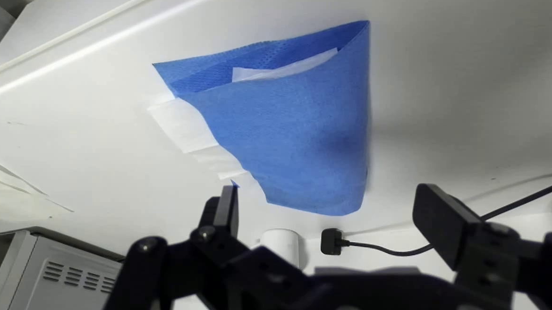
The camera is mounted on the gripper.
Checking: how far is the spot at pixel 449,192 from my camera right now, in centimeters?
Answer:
51.4
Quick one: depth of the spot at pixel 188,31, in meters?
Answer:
0.269
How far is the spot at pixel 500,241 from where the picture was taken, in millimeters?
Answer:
111
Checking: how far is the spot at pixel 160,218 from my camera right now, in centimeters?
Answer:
61.7
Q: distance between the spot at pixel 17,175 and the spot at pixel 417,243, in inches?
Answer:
27.5
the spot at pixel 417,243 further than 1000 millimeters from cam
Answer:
nope
